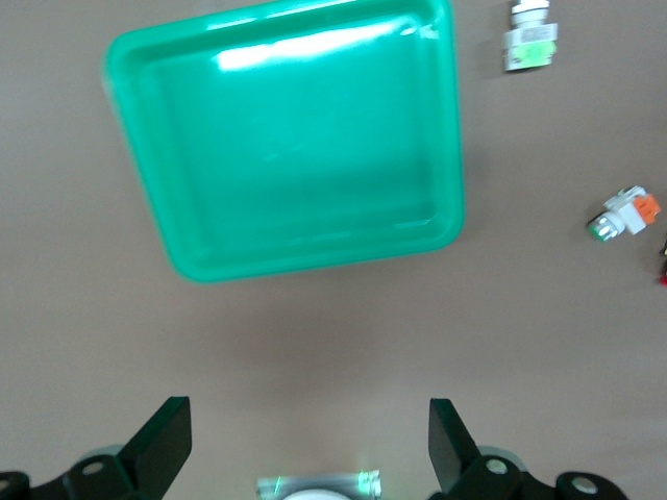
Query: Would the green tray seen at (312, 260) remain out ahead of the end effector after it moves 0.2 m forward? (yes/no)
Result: Yes
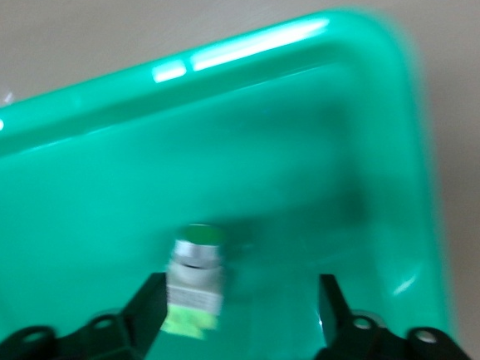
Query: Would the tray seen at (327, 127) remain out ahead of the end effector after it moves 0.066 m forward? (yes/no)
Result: No
